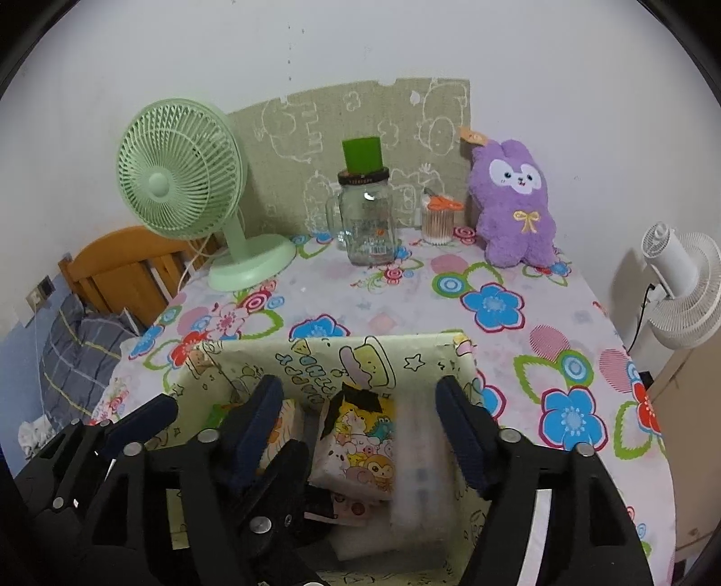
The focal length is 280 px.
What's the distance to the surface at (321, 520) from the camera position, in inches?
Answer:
5 in
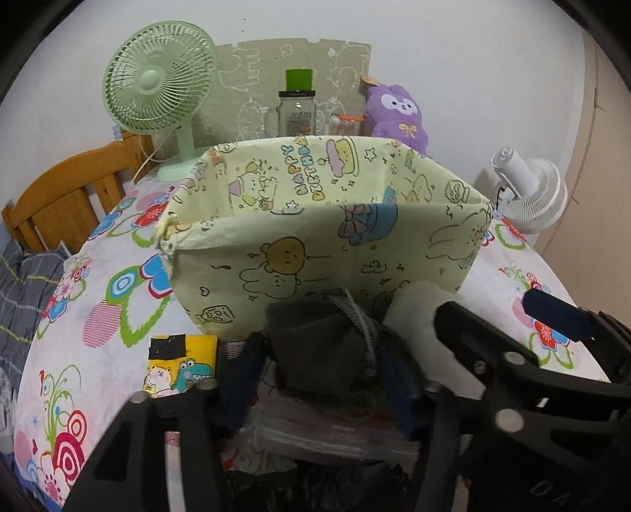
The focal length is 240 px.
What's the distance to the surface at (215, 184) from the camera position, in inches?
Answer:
7 in
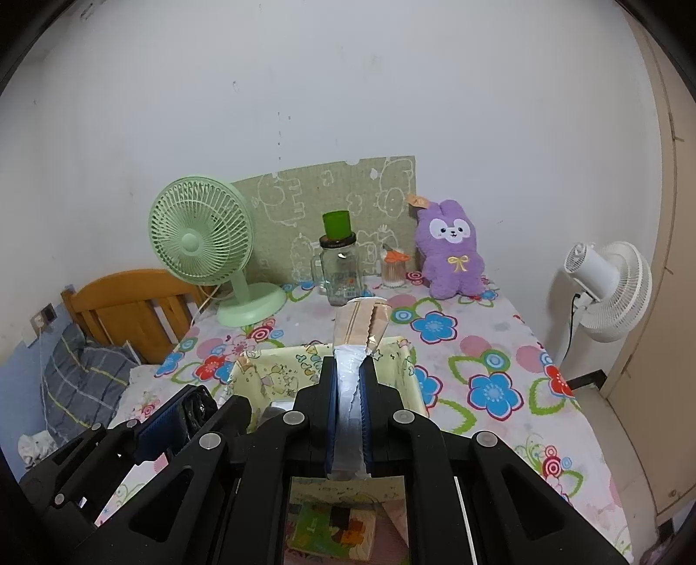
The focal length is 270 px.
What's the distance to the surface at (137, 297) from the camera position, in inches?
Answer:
28 in
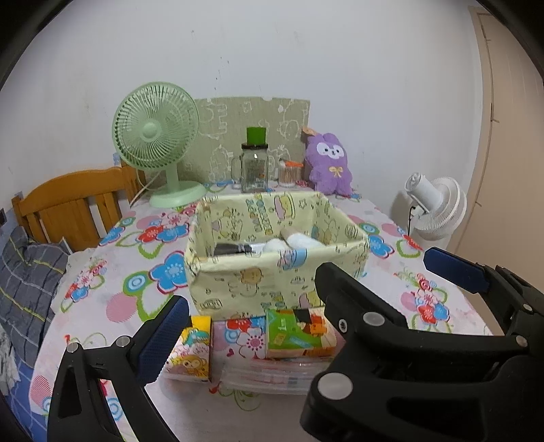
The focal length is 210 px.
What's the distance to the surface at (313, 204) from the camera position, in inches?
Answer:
13 in
